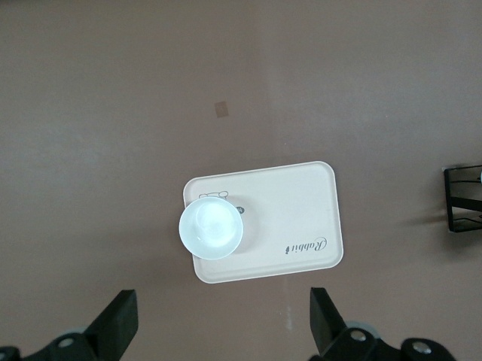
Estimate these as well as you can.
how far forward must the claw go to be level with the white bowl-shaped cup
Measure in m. 0.414m
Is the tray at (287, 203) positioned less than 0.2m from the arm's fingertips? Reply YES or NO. NO
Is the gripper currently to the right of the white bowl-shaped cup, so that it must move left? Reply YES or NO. YES
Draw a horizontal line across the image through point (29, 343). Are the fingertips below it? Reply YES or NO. NO
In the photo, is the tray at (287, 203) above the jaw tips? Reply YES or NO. YES
